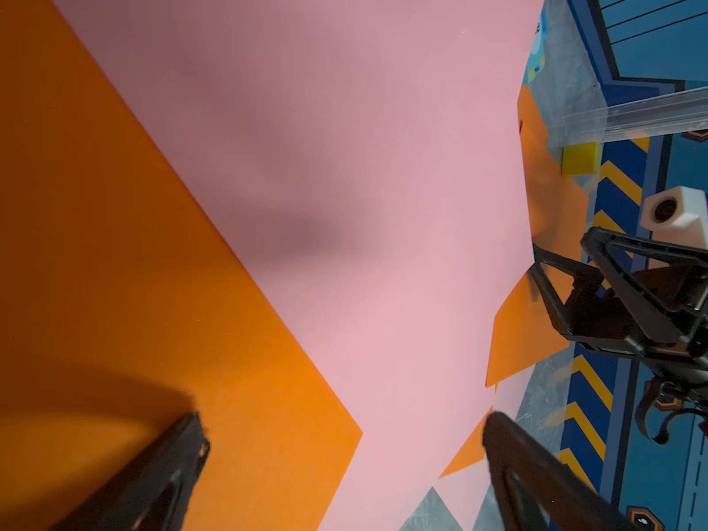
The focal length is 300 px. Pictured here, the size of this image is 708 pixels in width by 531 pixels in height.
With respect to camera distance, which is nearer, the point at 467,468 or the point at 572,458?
the point at 467,468

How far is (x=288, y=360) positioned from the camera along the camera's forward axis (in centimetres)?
11.8

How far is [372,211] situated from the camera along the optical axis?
135 mm

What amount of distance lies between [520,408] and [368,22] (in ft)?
1.210

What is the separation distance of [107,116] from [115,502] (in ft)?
0.271

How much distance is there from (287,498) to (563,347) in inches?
17.80

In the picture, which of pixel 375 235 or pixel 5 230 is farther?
pixel 375 235

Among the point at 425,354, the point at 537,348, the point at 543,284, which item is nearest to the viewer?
the point at 425,354

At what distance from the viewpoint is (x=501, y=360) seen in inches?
10.83

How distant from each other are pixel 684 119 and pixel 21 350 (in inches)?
29.46

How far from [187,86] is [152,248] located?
44mm

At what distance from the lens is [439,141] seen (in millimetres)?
158

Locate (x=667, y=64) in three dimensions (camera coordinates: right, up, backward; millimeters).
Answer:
(420, 253, -408)

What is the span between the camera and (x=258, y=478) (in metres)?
0.115

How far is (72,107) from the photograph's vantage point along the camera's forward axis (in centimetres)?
6.7

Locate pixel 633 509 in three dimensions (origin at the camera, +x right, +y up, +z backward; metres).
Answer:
(0.457, -0.374, -0.507)

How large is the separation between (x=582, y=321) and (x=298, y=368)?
0.937 ft

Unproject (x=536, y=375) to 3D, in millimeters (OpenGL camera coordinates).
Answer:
(219, -124, -367)

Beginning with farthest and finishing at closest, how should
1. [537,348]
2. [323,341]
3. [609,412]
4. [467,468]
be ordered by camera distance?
[609,412], [537,348], [467,468], [323,341]

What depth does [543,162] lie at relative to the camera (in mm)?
296

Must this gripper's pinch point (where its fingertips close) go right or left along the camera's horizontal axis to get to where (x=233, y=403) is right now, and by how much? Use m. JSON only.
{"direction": "left", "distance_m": 0.040}

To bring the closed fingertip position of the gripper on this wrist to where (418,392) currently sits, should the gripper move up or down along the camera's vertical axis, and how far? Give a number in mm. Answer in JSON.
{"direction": "down", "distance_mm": 23}

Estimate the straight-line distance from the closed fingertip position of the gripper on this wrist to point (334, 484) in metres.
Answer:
0.069

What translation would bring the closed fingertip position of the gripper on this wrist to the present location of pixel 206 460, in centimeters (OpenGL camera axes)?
(-4.7, -1.2, -0.3)

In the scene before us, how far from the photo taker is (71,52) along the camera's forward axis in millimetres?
66

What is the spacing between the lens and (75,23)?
0.216 ft

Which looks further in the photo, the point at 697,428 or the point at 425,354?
the point at 697,428
